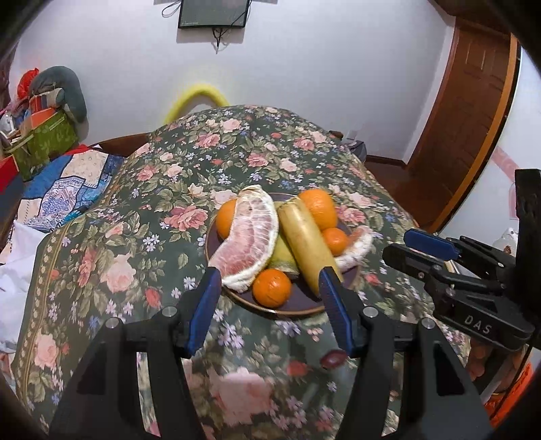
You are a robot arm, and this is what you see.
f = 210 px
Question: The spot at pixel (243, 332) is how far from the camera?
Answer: 179 mm

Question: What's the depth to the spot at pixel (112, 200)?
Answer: 349 mm

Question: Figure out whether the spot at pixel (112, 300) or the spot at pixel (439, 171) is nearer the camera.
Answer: the spot at pixel (112, 300)

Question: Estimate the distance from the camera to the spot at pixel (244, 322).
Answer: 187 mm

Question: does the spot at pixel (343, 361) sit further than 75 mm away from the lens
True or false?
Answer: true

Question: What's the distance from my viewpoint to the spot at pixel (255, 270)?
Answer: 195 mm

